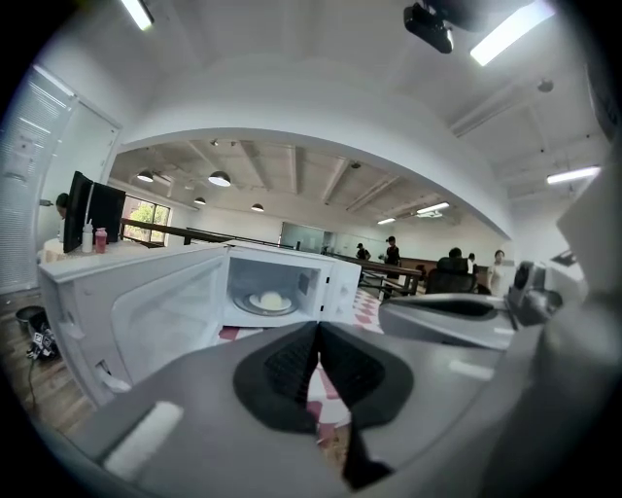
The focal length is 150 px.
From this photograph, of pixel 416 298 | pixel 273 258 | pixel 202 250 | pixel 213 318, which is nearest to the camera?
pixel 416 298

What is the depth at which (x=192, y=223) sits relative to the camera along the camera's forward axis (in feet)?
13.92

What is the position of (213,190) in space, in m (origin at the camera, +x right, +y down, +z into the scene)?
(-3.488, -2.052, 4.334)

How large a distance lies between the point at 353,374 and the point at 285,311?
0.46 meters

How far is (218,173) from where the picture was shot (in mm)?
2554

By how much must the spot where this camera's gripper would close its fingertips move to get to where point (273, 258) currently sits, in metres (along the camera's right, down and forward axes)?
(-0.124, -0.026, 0.308)

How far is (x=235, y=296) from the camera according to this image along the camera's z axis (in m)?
0.52

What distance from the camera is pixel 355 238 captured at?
516.0 centimetres

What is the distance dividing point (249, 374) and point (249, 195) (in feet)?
17.78

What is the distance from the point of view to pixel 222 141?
8.946ft

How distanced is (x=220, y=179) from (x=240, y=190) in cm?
214.0

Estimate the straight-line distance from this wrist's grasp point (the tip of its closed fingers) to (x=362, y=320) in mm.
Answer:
616

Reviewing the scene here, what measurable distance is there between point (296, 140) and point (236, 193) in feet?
13.38

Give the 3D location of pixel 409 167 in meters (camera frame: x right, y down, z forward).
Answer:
(1.160, -0.980, 1.450)

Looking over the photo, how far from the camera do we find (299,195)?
16.160 feet

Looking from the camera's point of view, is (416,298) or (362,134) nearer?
(416,298)

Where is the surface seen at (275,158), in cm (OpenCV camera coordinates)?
(-105.3, -253.1, 363.2)

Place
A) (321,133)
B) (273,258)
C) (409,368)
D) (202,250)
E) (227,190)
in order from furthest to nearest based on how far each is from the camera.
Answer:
1. (227,190)
2. (321,133)
3. (273,258)
4. (202,250)
5. (409,368)

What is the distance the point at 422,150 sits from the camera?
57.63 inches

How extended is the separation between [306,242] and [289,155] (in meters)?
2.82

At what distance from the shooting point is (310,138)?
52.00 inches

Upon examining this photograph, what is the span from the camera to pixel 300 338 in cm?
8.4

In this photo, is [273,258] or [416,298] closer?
[416,298]

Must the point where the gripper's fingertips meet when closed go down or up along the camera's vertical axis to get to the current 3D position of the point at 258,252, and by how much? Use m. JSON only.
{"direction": "up", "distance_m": 0.043}

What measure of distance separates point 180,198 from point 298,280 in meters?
6.11

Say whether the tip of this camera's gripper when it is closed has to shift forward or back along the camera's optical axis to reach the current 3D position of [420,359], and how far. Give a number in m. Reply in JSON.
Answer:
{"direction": "back", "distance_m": 0.063}

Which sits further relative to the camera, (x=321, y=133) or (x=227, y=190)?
(x=227, y=190)
